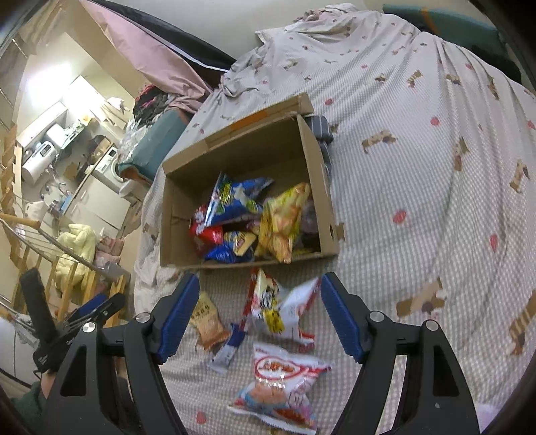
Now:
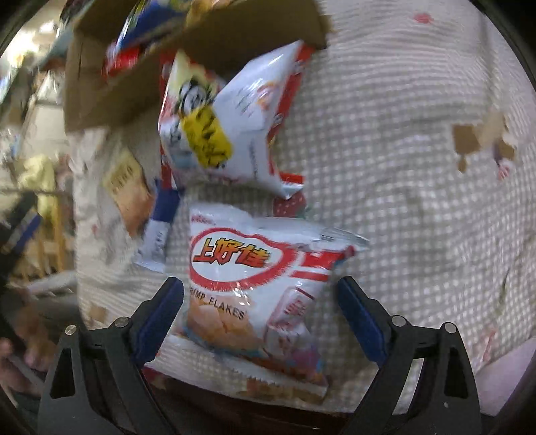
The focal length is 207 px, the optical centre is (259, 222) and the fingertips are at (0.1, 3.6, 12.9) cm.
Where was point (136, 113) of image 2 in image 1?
[214, 270]
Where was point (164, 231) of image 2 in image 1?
[232, 351]
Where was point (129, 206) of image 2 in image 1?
[208, 332]
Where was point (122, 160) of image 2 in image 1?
[201, 299]
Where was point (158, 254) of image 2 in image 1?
[225, 363]
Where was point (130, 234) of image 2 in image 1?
[204, 348]
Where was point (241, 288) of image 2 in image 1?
[281, 379]
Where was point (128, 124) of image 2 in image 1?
[207, 275]
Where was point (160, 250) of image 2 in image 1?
[227, 361]
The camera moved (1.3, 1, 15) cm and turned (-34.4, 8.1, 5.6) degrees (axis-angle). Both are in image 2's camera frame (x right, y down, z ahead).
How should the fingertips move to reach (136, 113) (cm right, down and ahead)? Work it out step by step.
Same point in image 1: (214, 270)
Lens distortion: too large to triangulate
Estimated depth ≈ 19.2 cm
Right of the camera ≈ -14.9 cm
Down from the camera ≈ -13.3 cm
Offset = (right, down, depth) - fingertips = (-14.9, -13.3, 19.2) - (0.1, 3.6, 12.9) = (-15.0, -16.9, 6.3) cm
If I closed now, would that point be between the fingertips? no
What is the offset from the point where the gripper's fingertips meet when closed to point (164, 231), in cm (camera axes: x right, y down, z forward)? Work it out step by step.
Same point in image 1: (232, 351)
Lens distortion: too large to triangulate
Estimated depth ≈ 16.8 cm
Right of the camera ≈ -8.4 cm
Down from the camera ≈ 0.7 cm
Offset = (right, down, depth) - fingertips = (-8.4, 0.7, 16.8) - (0.1, 3.6, 12.9) = (-8.5, -2.9, 3.9) cm
If I closed now, would that point be between the fingertips? no
